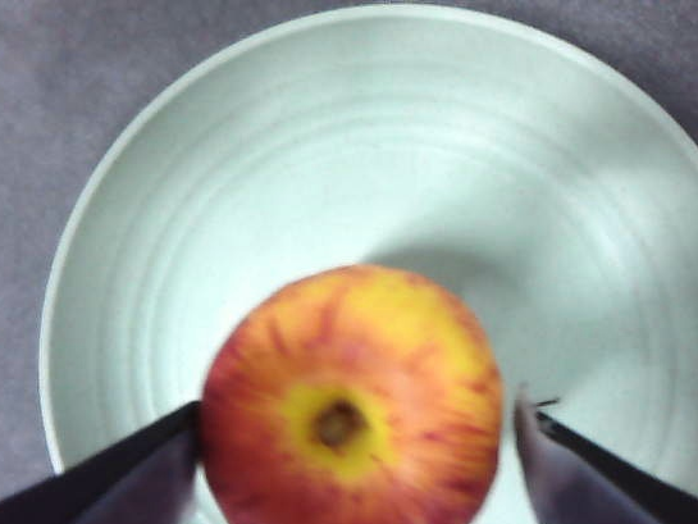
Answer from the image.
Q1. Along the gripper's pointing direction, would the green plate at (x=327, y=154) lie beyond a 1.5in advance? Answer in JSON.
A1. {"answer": true}

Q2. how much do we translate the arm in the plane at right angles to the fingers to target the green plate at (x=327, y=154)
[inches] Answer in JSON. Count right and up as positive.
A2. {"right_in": -0.4, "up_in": 2.0}

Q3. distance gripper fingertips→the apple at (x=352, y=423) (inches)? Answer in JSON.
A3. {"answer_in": 0.8}

